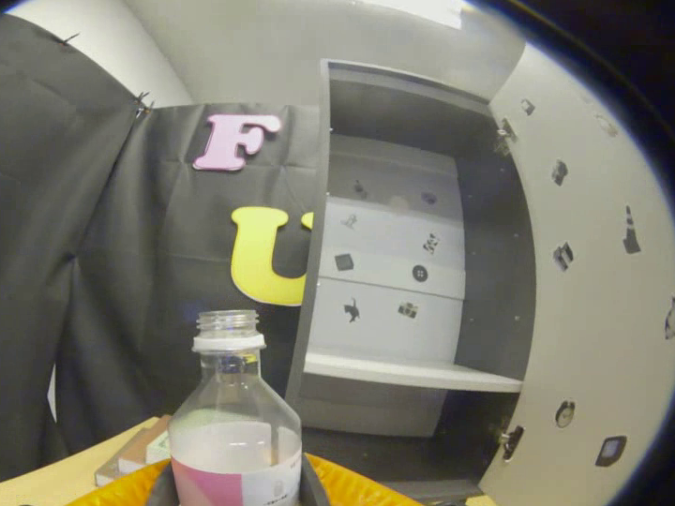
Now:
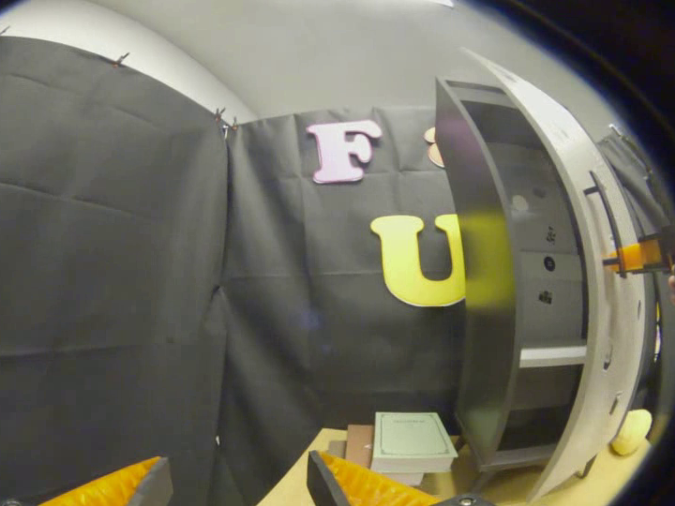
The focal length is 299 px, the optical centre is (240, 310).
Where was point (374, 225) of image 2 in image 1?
[235, 214]
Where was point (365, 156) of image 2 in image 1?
[253, 147]
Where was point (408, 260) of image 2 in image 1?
[261, 253]
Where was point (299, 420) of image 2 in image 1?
[128, 400]
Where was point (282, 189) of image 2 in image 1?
[160, 171]
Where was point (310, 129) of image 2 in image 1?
[211, 118]
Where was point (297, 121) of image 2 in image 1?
[205, 110]
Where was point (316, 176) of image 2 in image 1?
[196, 162]
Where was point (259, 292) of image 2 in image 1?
[107, 267]
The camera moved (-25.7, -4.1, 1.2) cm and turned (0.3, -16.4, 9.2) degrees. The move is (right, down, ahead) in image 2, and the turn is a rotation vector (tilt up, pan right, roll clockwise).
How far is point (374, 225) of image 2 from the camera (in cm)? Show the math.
In image 1: (235, 214)
Lens distortion: too large to triangulate
Depth ~ 88.0 cm
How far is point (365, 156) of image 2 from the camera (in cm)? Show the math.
In image 1: (253, 147)
Lens distortion: too large to triangulate
Depth ~ 90.9 cm
